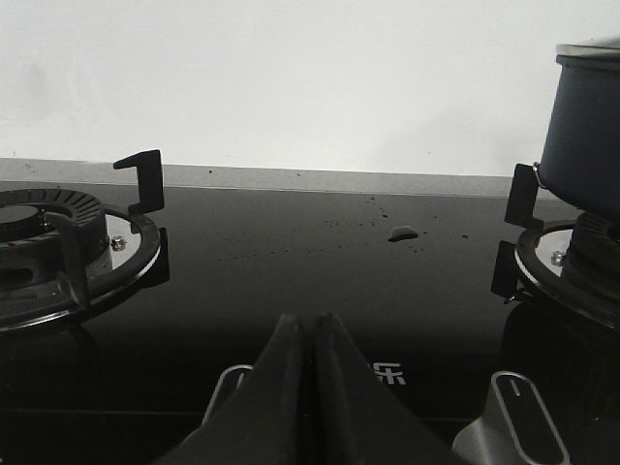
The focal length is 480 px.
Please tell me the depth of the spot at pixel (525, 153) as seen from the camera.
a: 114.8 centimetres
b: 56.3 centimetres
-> b
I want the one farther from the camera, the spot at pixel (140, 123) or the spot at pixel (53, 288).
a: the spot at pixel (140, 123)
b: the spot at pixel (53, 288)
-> a
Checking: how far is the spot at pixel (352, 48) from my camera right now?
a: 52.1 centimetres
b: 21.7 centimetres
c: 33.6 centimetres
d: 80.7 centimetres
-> a
